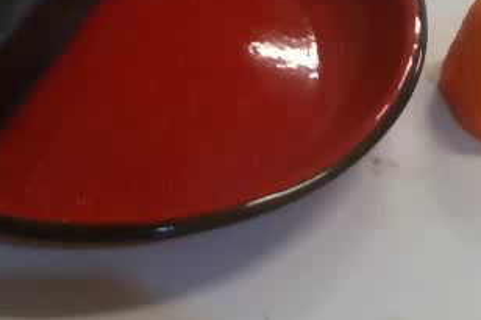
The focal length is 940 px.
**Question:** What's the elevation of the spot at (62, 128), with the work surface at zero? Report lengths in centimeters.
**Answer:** 0.0

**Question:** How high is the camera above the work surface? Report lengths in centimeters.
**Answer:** 26.6

